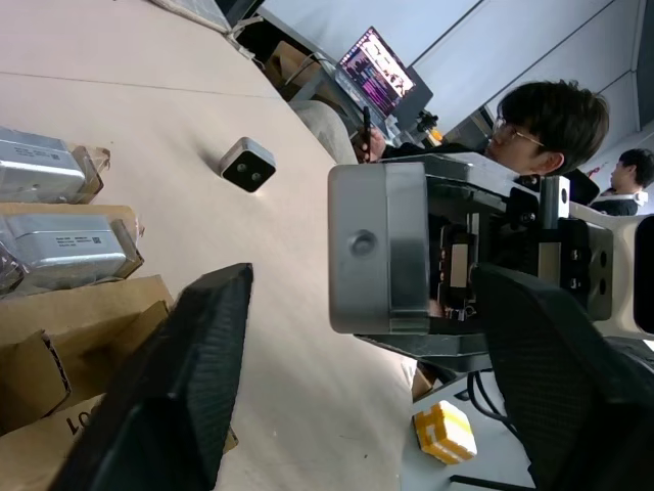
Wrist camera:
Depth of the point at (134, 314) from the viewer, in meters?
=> approx. 0.18 m
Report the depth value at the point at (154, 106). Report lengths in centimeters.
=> approx. 38 cm
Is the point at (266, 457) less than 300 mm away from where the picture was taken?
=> yes
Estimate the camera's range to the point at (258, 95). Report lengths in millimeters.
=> approx. 627 mm
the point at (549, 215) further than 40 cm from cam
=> no
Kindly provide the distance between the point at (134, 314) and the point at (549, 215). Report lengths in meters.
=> approx. 0.18 m
